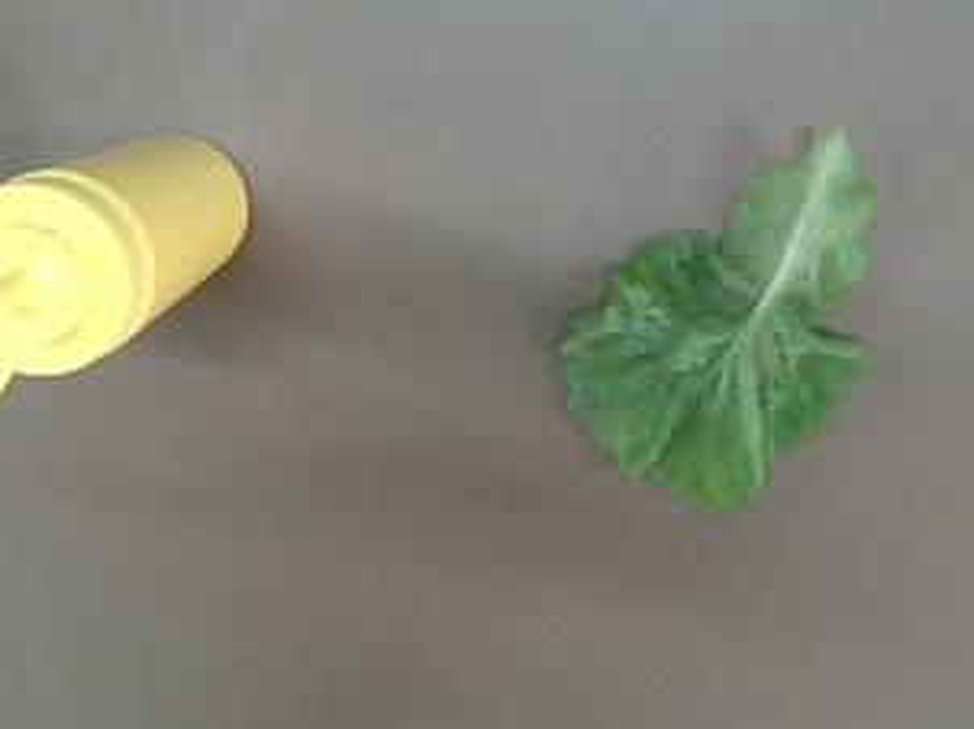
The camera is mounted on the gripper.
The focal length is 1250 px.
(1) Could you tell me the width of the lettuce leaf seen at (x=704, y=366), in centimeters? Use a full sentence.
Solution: The physical width of the lettuce leaf seen at (x=704, y=366) comes out to 10 cm.
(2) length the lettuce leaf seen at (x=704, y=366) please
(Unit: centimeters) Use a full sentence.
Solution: At full length, the lettuce leaf seen at (x=704, y=366) measures close to 16 cm.
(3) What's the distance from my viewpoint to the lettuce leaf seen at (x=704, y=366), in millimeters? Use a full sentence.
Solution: The range from the camera to the lettuce leaf seen at (x=704, y=366) is 534 mm.
